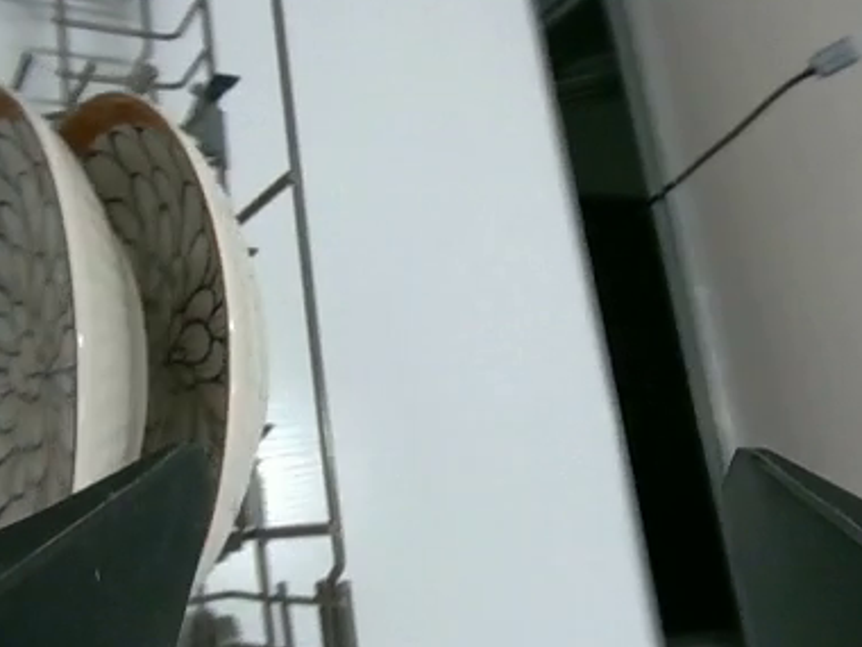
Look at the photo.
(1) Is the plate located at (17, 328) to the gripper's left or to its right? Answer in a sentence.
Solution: Relative to the end effector, the plate located at (17, 328) falls on the left.
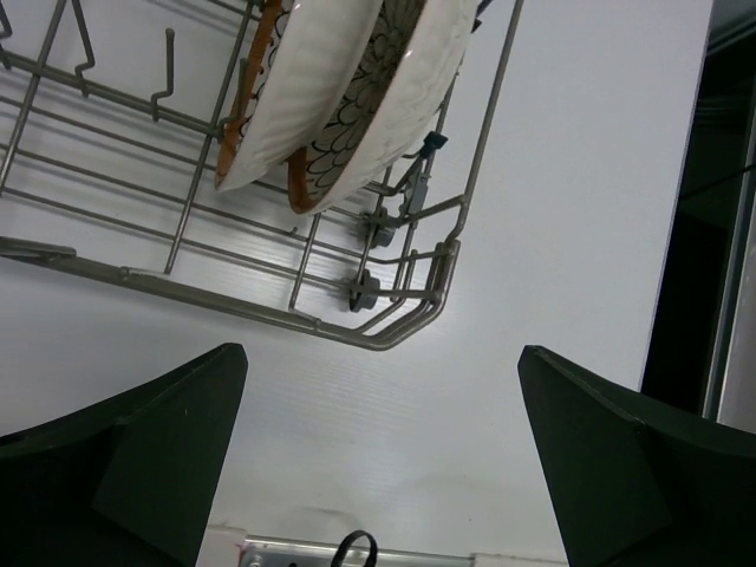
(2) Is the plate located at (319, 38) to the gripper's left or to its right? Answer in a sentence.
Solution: Relative to the end effector, the plate located at (319, 38) falls on the left.
